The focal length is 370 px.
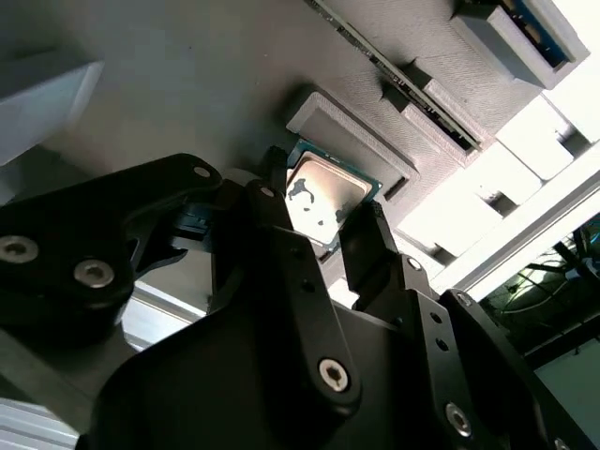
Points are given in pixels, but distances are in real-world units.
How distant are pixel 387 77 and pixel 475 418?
0.119 metres

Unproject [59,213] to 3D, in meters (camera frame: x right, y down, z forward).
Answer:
(-0.047, -0.002, 0.073)

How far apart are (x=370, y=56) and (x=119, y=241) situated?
97 mm

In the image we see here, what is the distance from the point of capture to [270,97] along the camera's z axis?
0.480ft

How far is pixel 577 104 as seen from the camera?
15.8 centimetres

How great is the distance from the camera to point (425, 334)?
0.086m

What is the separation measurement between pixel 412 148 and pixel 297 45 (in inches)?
2.51

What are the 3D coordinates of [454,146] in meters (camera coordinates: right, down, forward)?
(0.056, -0.028, 0.134)

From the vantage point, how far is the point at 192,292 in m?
0.202

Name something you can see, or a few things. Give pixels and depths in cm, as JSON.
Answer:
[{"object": "cpu", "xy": [325, 190], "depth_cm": 14.5}]

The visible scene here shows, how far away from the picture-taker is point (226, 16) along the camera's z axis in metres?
0.131

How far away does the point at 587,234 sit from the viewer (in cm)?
119.0

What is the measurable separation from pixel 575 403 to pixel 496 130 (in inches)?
47.91

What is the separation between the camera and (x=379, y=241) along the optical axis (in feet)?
0.443

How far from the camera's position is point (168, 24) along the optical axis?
0.132 meters

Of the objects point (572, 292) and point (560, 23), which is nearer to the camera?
point (560, 23)

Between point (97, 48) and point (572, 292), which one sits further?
point (572, 292)

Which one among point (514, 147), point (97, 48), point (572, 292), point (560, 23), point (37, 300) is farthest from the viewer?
point (572, 292)
